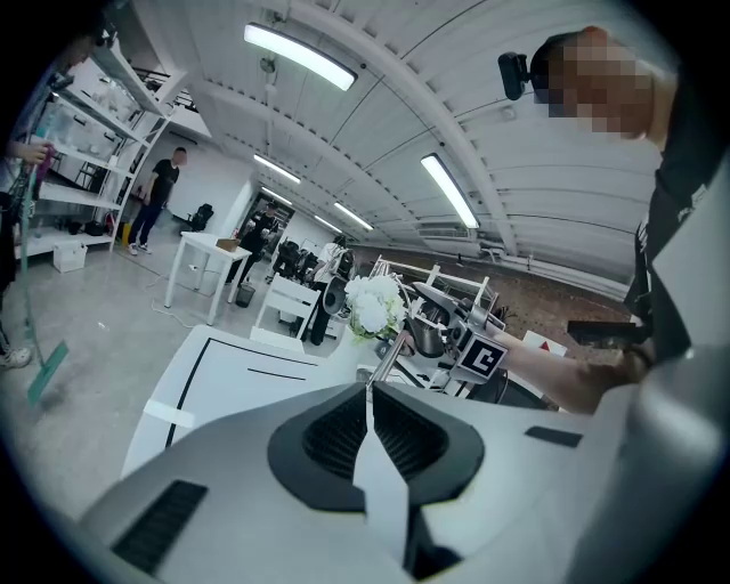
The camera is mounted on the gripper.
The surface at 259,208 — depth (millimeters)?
It's 4912 millimeters away.

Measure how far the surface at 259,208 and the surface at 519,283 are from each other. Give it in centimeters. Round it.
Just about 720 centimeters.

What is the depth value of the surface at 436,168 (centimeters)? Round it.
148 centimeters.

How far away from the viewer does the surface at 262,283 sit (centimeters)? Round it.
347 centimeters or so.

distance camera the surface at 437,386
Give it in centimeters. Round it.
It's roughly 241 centimeters from the lens.

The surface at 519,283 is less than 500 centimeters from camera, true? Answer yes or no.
yes

